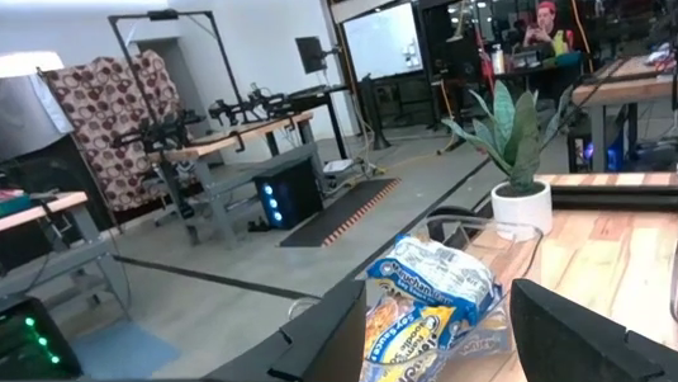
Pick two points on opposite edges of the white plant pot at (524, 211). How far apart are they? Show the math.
True span ≈ 9.6 cm
Edges: (493, 213), (551, 209)
Span in pixels = √((551 − 493)² + (213 − 209)²) = 58 px
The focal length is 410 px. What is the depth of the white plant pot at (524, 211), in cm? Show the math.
Depth = focal length × true span ÷ span in pixels = 410 × 9.6 ÷ 58 = 67.9 cm
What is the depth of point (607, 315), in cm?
48.2
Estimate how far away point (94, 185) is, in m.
3.991
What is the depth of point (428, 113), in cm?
556.1
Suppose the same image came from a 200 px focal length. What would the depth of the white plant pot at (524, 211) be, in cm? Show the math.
Depth = focal length × true span ÷ span in pixels = 200 × 9.6 ÷ 58 = 33.1 cm
